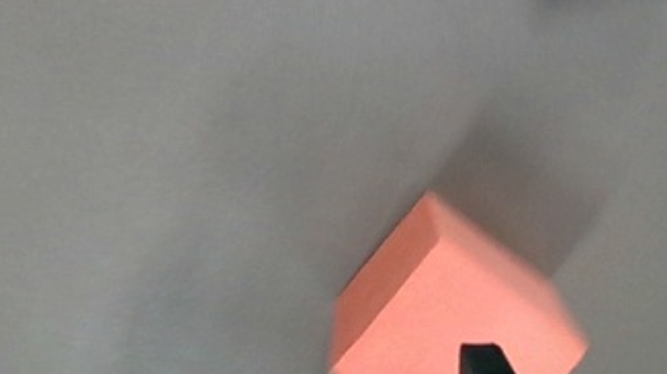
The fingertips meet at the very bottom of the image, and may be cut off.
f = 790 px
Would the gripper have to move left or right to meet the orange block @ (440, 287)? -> Right.
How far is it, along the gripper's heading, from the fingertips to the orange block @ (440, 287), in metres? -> 0.095 metres.
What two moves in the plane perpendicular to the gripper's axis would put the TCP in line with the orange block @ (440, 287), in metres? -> 0.065 metres to the right, 0.023 metres down.
